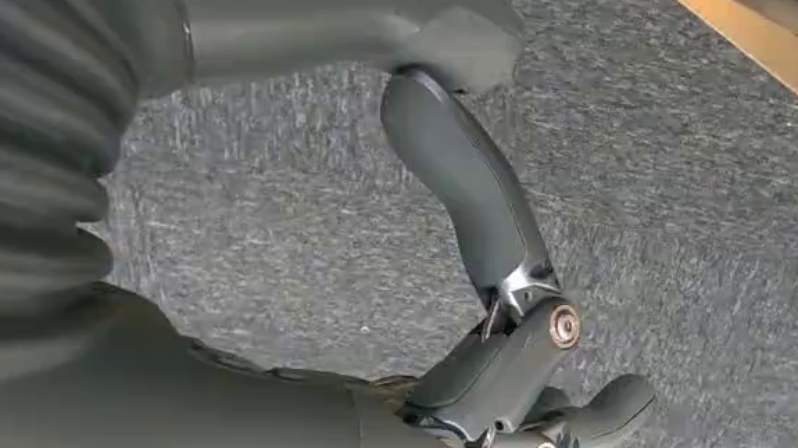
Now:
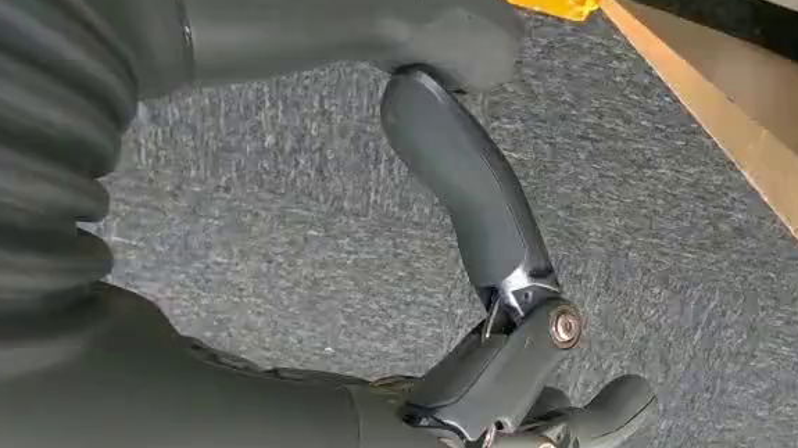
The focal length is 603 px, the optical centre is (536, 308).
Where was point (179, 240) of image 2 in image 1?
[216, 223]
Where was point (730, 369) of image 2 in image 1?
[771, 340]
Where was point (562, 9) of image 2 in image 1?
out of view
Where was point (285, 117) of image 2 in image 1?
[315, 95]
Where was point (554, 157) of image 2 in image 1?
[587, 126]
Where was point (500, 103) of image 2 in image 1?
[531, 72]
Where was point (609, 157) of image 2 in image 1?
[645, 124]
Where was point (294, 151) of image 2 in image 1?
[325, 130]
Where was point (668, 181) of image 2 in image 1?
[705, 146]
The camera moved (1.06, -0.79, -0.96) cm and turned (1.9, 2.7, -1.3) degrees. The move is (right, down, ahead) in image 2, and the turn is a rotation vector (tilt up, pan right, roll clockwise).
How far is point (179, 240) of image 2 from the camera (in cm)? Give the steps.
Same point in image 1: (216, 223)
Lens distortion: small
Corrected for the turn = (216, 223) rotated by (-1.9, -2.7, 1.3) degrees = (182, 234)
Disparity in y = 234 - 240 = -6 px, too small to triangulate
Estimated depth ≈ 84.0 cm
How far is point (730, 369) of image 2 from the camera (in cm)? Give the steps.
Same point in image 1: (771, 340)
Lens distortion: small
Corrected for the turn = (771, 340) rotated by (-1.9, -2.7, 1.3) degrees = (738, 364)
Disparity in x = 738 - 730 = 8 px, too small to triangulate
Estimated depth ≈ 96.7 cm
